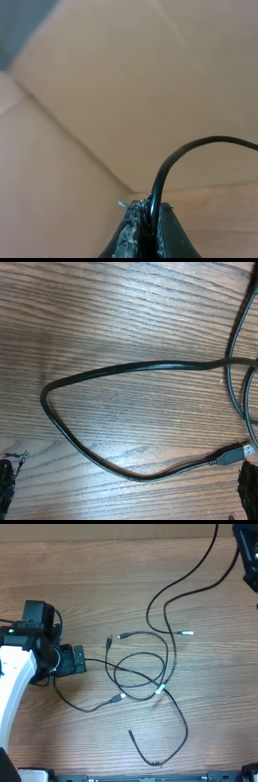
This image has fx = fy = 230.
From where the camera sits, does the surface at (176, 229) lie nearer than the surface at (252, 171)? Yes
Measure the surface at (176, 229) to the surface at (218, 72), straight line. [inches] 20.0
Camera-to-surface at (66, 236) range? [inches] 39.1
